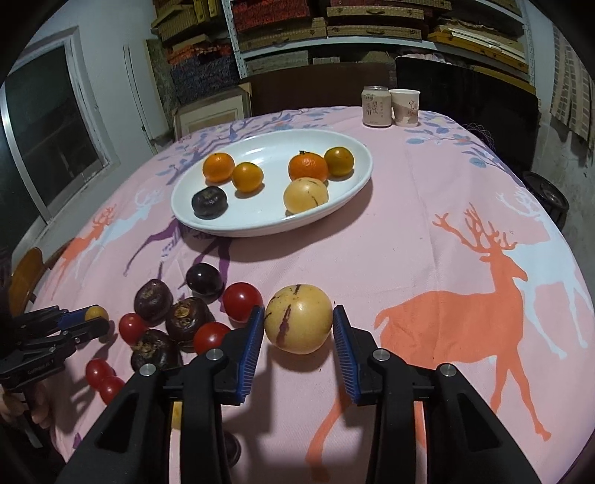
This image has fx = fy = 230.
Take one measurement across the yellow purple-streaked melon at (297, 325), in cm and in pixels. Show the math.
Real size ≈ 4.0 cm
Edges: (297, 354), (299, 283)
Apparent size = sqrt((299 - 297)^2 + (354 - 283)^2) = 71 px
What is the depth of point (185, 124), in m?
1.300
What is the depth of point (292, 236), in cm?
21.8
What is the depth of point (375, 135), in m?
0.387
